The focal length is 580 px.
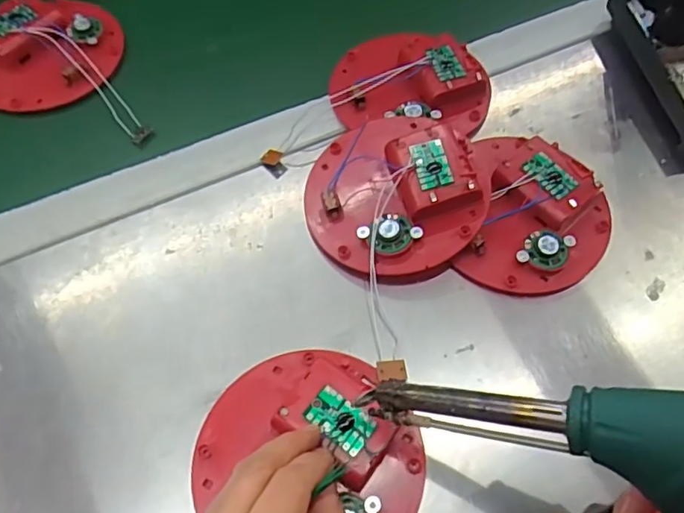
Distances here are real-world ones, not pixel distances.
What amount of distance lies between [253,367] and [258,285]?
5.5cm

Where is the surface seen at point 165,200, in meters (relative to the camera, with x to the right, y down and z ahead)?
(-0.125, -0.039, 0.417)

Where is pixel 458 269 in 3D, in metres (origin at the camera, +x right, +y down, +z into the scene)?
(0.076, 0.009, 0.374)

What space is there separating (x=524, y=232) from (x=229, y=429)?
220mm

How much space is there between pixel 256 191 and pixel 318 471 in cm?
21.3

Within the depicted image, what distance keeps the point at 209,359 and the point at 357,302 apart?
0.315 feet

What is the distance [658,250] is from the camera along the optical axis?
38.0 cm

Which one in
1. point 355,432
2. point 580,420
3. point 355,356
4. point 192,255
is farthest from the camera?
point 192,255

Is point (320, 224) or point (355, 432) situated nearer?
point (355, 432)

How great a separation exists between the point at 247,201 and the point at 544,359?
0.22 meters

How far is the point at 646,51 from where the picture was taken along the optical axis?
45.0cm

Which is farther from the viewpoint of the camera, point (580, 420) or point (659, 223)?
point (659, 223)

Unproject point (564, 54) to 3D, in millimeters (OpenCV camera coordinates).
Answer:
(188, -170, 478)

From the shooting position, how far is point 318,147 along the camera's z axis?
43.0cm

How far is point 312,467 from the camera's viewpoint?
0.27 m

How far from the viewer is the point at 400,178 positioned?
0.38 m

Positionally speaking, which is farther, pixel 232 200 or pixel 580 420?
pixel 232 200

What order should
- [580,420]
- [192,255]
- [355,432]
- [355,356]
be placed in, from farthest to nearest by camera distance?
[192,255] > [355,356] > [355,432] > [580,420]

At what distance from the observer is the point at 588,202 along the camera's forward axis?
1.236 ft

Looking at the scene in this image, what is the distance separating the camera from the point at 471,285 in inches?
14.50

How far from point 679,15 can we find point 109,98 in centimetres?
45.8

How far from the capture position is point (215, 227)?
1.312 feet

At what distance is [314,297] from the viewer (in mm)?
367
